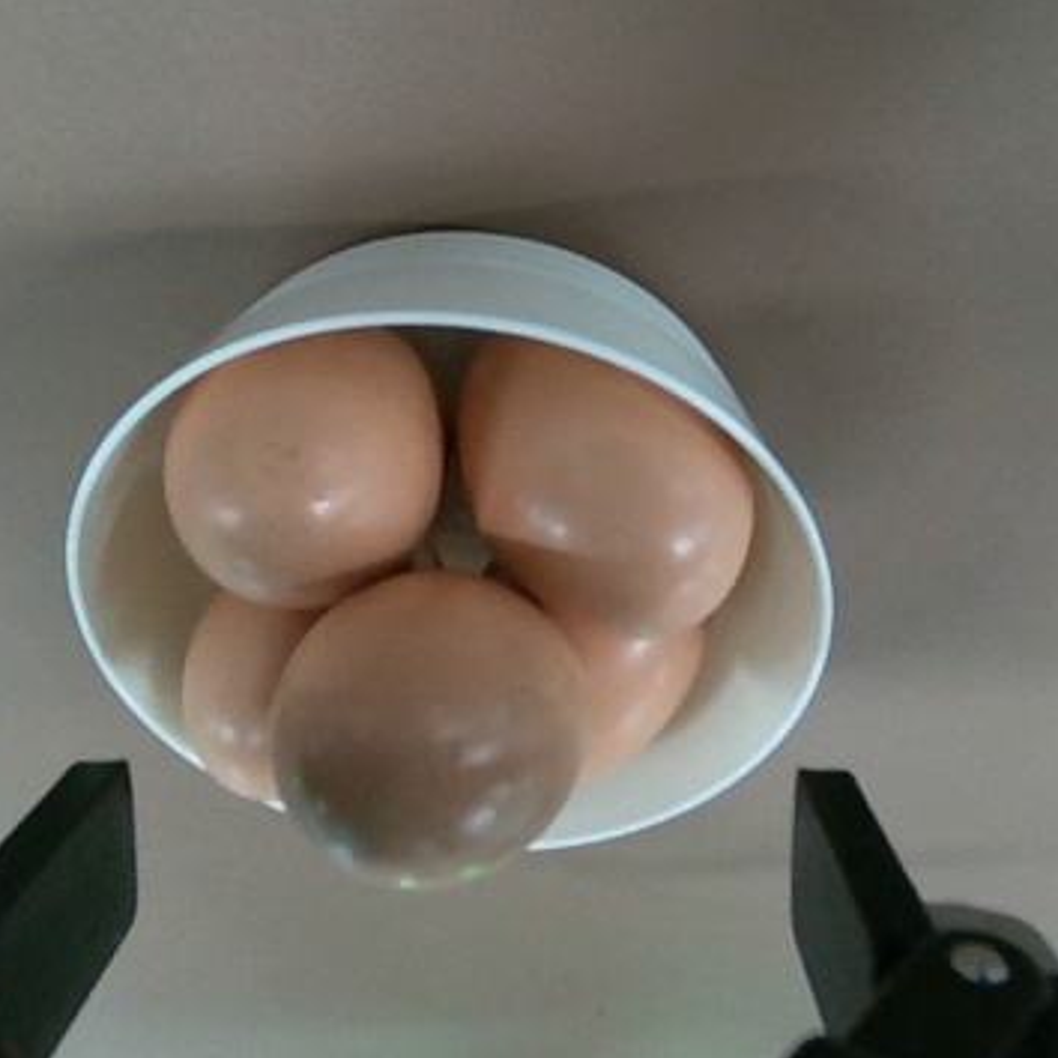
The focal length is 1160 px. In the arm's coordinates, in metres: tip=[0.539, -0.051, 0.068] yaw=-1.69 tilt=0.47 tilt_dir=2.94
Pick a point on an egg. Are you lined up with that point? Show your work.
Egg: pixel (309, 443)
Where the gripper would land: (475, 796)
Error right in the picture ≈ -0.023 m
Error up in the picture ≈ 0.043 m
Picture right, in the arm's axes = (cos(yaw), sin(yaw)) = (cos(-1.69), sin(-1.69)) = (-0.119, -0.993)
Picture up, in the arm's axes = (-sin(yaw), cos(yaw)) = (0.993, -0.119)
Move = error right × picture right + error up × picture up = -0.023 × (-0.119, -0.993) + 0.043 × (0.993, -0.119) = (0.045, 0.018) m
Target = tip + move = (0.539, -0.051) + (0.045, 0.018) = (0.584, -0.033) m
Distance to move = √(0.045² + 0.018²) = 0.048 m
Lined up (within 0.02 m)? 0.048 ≥ 0.02, so no
